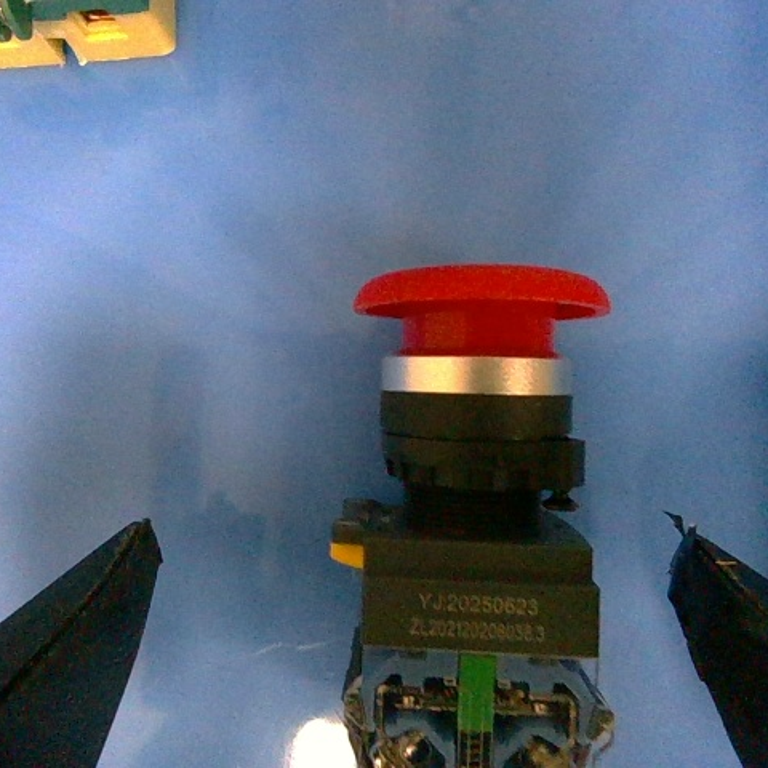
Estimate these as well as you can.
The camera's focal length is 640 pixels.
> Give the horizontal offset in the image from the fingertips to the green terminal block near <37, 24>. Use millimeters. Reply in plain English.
To line the gripper up with the green terminal block near <37, 24>, it needs to move 65 mm to the left.
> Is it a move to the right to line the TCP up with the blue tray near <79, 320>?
No.
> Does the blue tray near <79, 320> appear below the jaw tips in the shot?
No.
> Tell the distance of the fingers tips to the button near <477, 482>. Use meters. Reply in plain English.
From the end effector fingertips to the button near <477, 482> it is 0.020 m.
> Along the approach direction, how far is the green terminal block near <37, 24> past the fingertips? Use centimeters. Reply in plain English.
Ignoring sideways offset, the green terminal block near <37, 24> is ahead of the fingertips along the gripper's pointing direction by 5.5 cm.
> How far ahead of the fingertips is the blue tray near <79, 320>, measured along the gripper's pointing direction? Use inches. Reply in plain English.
The gripper's remaining advance to be level with the blue tray near <79, 320> is 1.6 in.
